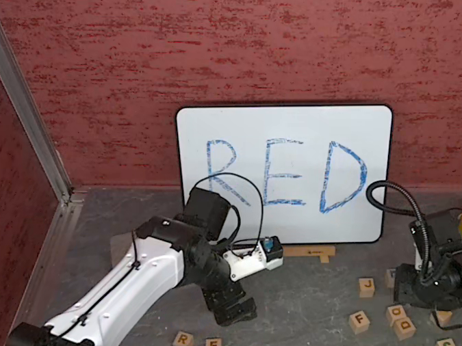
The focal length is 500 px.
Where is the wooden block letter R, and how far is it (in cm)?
(183, 342), 94.1 cm
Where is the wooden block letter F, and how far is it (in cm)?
(360, 323), 96.7 cm
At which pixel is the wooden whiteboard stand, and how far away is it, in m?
(324, 252), 1.054 m
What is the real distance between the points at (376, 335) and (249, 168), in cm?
41.8
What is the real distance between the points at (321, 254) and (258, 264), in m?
0.304
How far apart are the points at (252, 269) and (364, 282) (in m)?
0.334
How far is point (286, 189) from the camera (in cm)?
100.3
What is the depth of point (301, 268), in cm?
108.5
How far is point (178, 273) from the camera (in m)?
0.619
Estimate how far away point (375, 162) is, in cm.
98.8
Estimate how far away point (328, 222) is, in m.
1.030
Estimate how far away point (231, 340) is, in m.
0.975
